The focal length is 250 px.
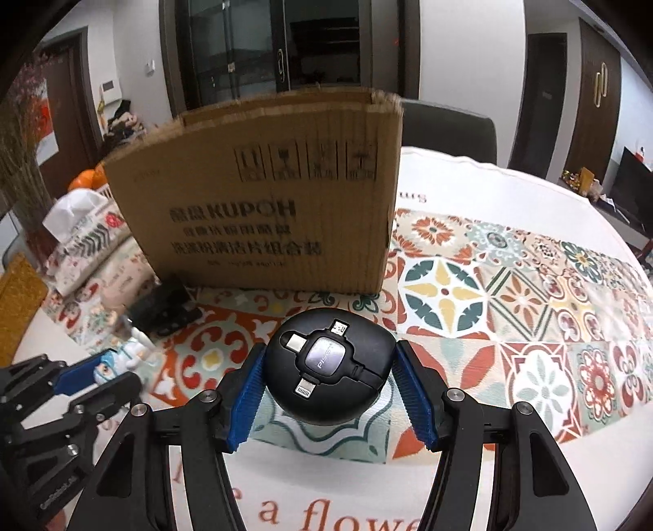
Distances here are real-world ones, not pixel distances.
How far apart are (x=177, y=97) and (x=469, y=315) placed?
196.2 centimetres

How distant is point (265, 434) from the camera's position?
0.456 ft

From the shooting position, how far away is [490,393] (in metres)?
0.15

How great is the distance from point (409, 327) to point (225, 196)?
0.17m

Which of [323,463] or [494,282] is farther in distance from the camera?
[494,282]

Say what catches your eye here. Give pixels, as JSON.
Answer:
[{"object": "round black cable reel", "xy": [332, 369]}]

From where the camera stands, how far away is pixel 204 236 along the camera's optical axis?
0.18 metres

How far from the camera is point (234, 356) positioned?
0.589ft

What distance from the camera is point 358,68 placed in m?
2.28

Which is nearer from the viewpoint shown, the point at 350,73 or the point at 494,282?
the point at 494,282

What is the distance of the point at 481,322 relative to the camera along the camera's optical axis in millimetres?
190

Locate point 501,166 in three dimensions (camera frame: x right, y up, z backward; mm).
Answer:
(1019, 686, -1127)

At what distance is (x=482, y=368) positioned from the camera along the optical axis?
16.1 cm

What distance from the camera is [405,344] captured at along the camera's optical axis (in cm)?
10.4

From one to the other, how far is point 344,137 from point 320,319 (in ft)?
0.31

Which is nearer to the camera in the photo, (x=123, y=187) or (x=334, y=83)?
(x=123, y=187)

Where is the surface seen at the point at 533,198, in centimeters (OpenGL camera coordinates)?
(41.1, 16.7, -36.5)

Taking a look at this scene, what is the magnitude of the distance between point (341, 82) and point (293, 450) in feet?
11.50
